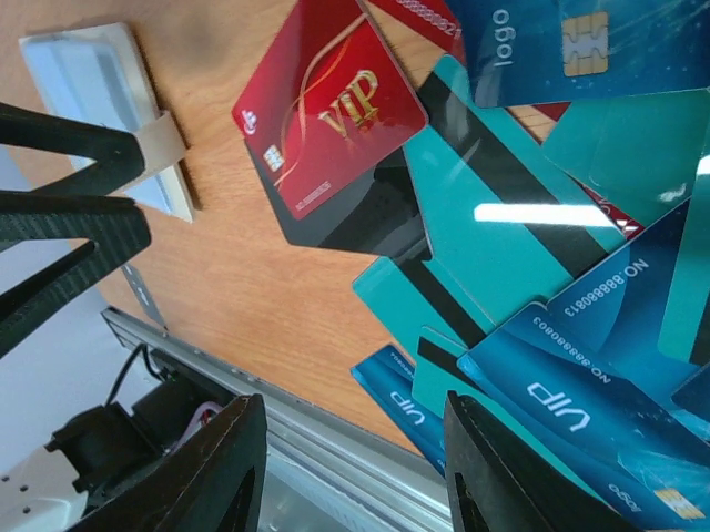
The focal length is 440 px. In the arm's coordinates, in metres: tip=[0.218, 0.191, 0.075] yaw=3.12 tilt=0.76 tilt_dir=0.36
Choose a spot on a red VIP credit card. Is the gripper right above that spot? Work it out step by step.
Red VIP credit card: pixel (326, 105)
Going straight down, the gripper lands at: (499, 265)
Error right in the image ≈ -0.069 m
Error up in the image ≈ 0.033 m
Image right, in the arm's axes = (cos(yaw), sin(yaw)) = (cos(3.12), sin(3.12)) = (-1.000, 0.022)
Image up, in the arm's axes = (-sin(yaw), cos(yaw)) = (-0.022, -1.000)
Move = error right × image right + error up × image up = -0.069 × (-1.000, 0.022) + 0.033 × (-0.022, -1.000) = (0.068, -0.035) m
New position = tip + move = (0.218, 0.191) + (0.068, -0.035) = (0.286, 0.156) m
Length of the move = √(0.068² + (-0.035)²) = 0.076 m
Lined up (within 0.02 m)? 0.076 ≥ 0.02, so no
